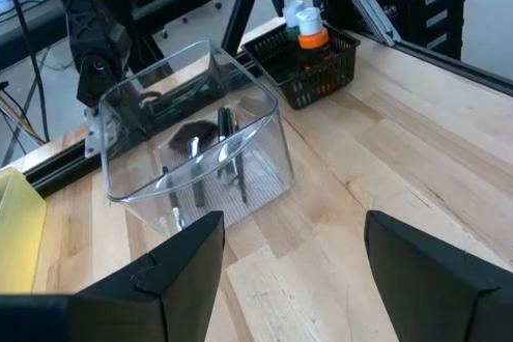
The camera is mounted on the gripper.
How far from the camera would you say the white cap at column 295, row 6 is?
That's 39.1 centimeters.
by how far is the white cap at column 295, row 6 above or below the gripper axis in the wrist cam image
The white cap at column 295, row 6 is 9.6 centimeters up.
